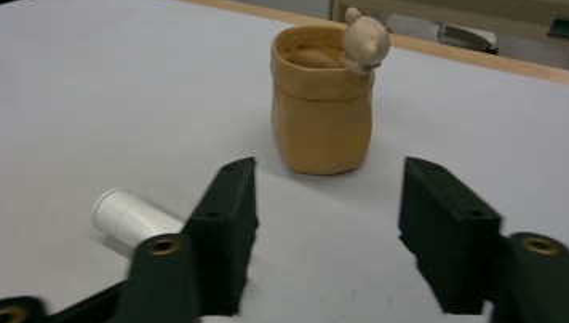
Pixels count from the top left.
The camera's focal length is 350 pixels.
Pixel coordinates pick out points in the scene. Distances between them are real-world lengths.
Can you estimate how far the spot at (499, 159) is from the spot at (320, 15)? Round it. Looks like 55 in.
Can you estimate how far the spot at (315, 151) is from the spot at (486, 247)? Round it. Looks like 6 in.
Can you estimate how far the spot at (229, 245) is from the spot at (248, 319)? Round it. Looks like 4 in.
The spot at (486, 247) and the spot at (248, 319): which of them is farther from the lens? The spot at (248, 319) lies farther out.
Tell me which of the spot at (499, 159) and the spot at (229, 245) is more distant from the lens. The spot at (499, 159), it's more distant.
